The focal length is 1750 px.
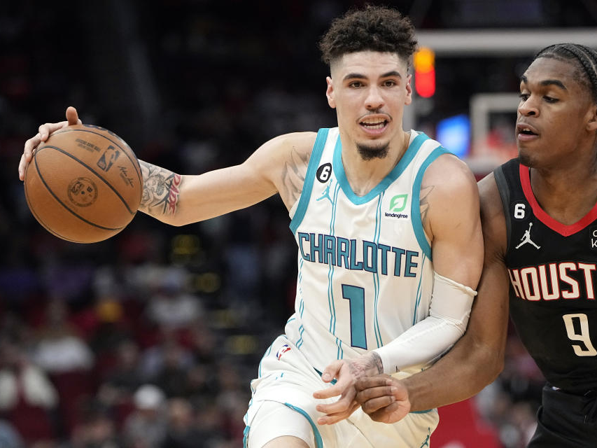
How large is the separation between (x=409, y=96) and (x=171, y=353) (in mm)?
13940

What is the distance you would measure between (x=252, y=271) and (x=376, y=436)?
1886cm

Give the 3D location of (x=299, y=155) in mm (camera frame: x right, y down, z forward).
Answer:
(3, -303, 7688)

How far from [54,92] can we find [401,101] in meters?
23.9

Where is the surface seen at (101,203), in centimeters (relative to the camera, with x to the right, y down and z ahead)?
(-82, -9, 723)

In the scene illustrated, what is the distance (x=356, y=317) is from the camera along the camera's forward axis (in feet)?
23.2

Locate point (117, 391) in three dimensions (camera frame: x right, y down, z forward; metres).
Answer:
(-2.04, 1.89, 19.72)

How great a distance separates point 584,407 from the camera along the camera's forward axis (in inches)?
287

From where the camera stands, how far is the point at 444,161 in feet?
23.4

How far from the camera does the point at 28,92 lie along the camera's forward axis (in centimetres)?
3005

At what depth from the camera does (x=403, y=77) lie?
7.11 meters

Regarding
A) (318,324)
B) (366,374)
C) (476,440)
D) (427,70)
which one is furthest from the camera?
(427,70)

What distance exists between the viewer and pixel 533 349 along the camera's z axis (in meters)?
7.60

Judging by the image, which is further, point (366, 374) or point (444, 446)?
point (444, 446)

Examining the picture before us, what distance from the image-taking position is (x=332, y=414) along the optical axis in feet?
19.6

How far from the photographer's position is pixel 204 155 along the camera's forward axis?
94.4ft

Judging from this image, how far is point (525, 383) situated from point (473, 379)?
15984mm

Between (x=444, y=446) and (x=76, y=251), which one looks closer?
(x=444, y=446)

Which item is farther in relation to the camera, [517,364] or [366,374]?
[517,364]

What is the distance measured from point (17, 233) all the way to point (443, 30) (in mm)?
9762

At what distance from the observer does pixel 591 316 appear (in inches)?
280

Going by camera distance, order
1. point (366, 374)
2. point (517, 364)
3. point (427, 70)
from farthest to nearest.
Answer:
1. point (517, 364)
2. point (427, 70)
3. point (366, 374)

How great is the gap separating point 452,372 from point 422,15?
9.05 m
